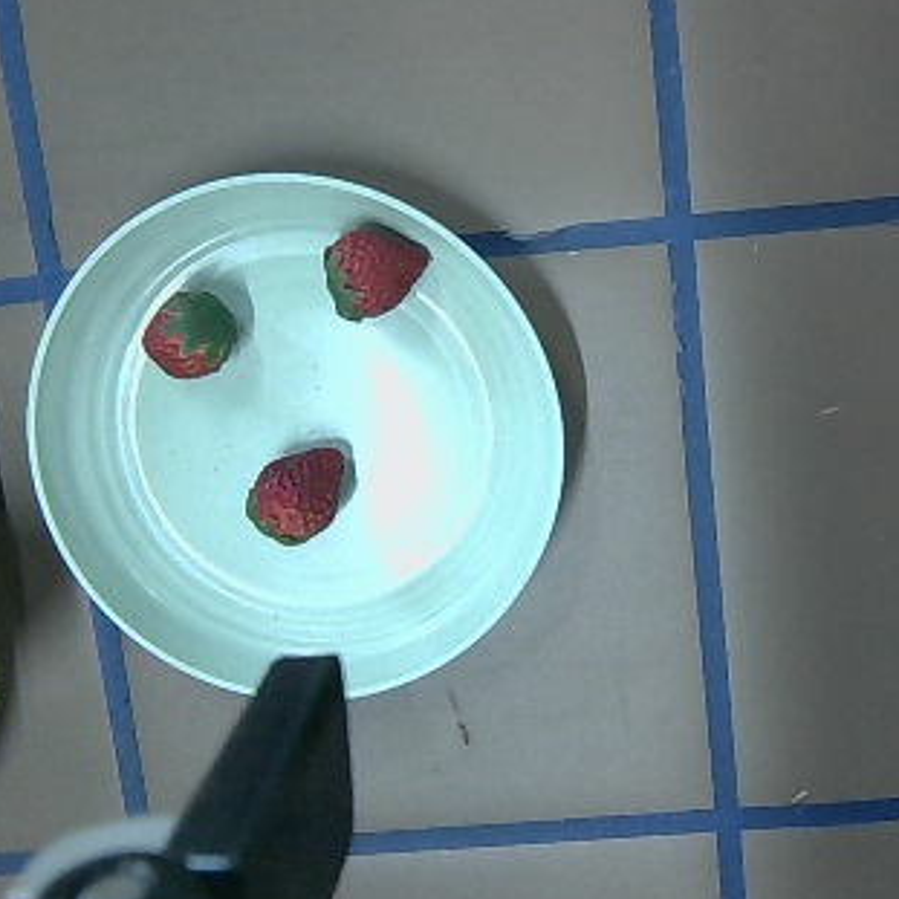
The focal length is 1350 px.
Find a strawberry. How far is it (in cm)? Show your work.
Pixel: (195, 333)
Edge pixels: (159, 367), (223, 304)
Apparent size = sqrt((223 - 159)^2 + (367 - 304)^2) = 90 px
Actual size: about 3.1 cm
Depth = focal length * actual size / apparent size = 1350 * 3.1 / 90 = 46.5 cm
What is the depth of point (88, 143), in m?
0.50
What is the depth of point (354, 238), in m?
0.48
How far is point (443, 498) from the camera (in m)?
0.51
